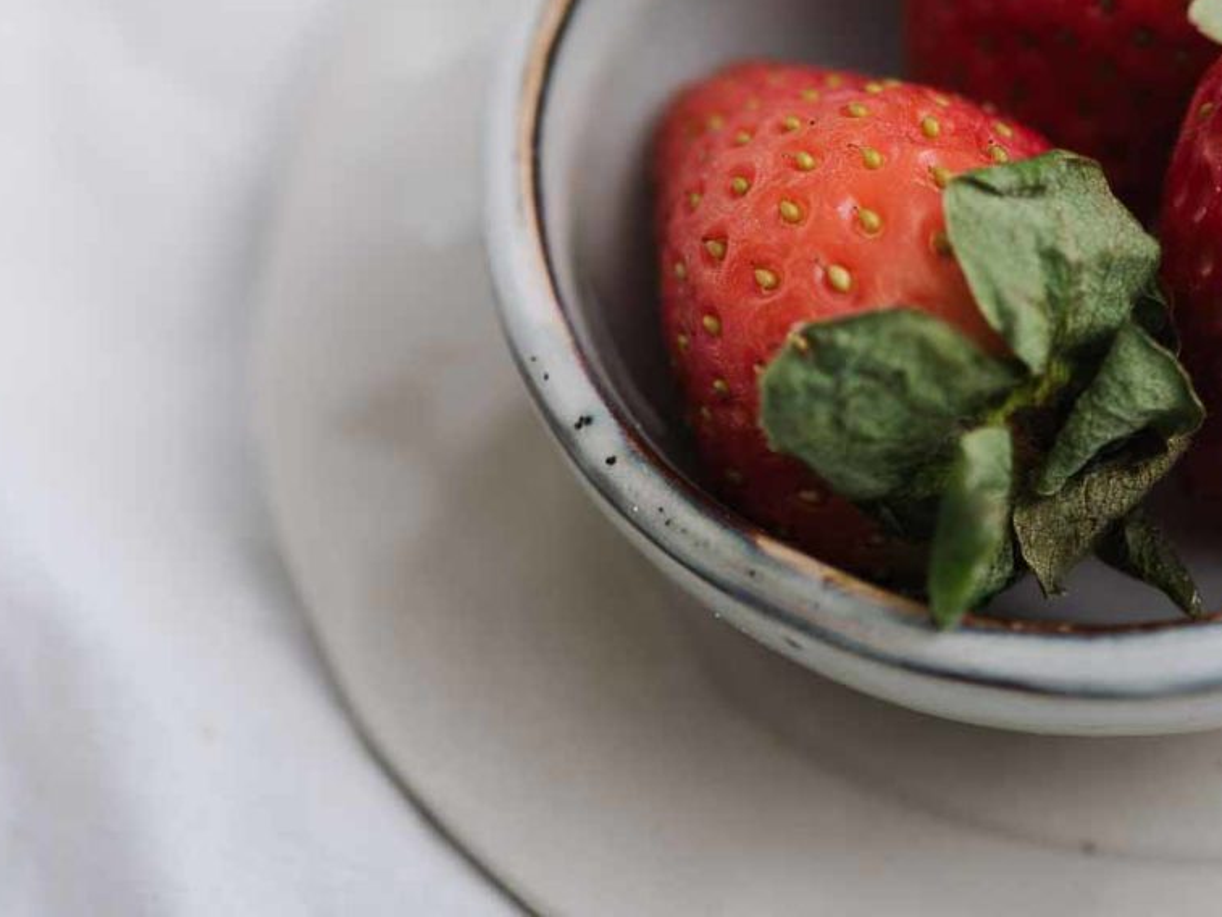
Can you measure the strawberry at (x=904, y=325) to the strawberry calyx at (x=1004, y=404) in meters?
0.010
distance from camera to the strawberry at (x=904, y=325) in meters?
0.195
Along the viewing direction, how far away is the strawberry calyx at (x=1004, y=404) in meters?
0.200
